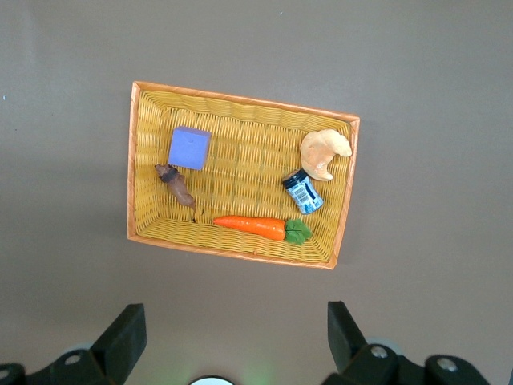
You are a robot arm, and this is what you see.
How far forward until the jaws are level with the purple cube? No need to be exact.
382 millimetres
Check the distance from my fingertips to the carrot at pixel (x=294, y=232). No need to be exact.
429 millimetres
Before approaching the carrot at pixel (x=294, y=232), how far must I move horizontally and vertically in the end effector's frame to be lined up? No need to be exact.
right by 83 millimetres, down by 61 millimetres
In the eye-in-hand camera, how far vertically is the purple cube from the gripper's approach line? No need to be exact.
up by 104 millimetres
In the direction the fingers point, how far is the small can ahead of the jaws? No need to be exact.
404 millimetres
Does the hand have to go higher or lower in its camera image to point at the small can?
up
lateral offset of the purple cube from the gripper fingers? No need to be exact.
left by 103 millimetres
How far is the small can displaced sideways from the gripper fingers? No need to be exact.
right by 87 millimetres
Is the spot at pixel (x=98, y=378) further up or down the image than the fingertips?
down
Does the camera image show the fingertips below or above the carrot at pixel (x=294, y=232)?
below
